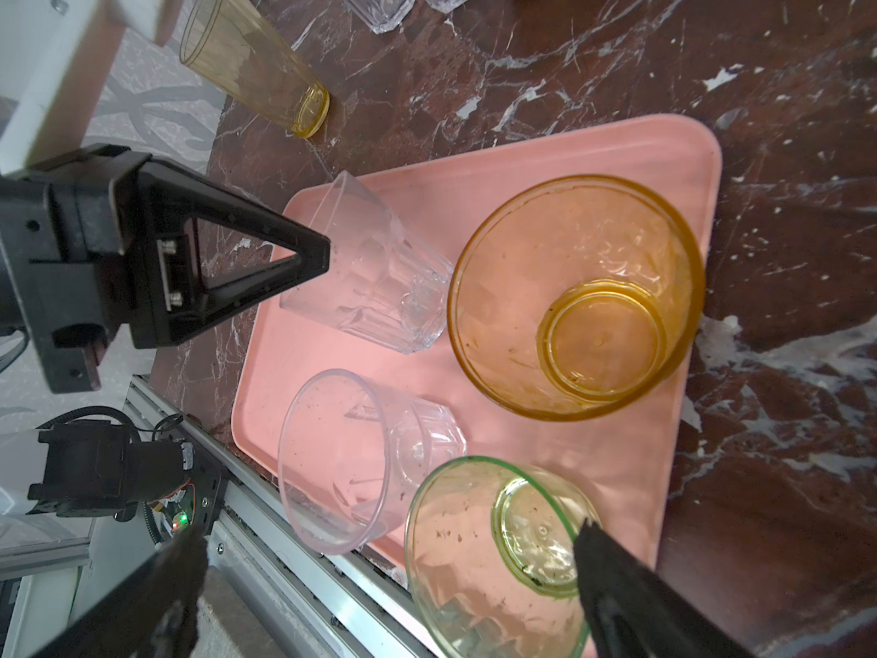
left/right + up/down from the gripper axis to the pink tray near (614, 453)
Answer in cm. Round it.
Right 12cm, down 5cm.
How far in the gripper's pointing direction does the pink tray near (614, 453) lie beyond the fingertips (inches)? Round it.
Approximately 3in.
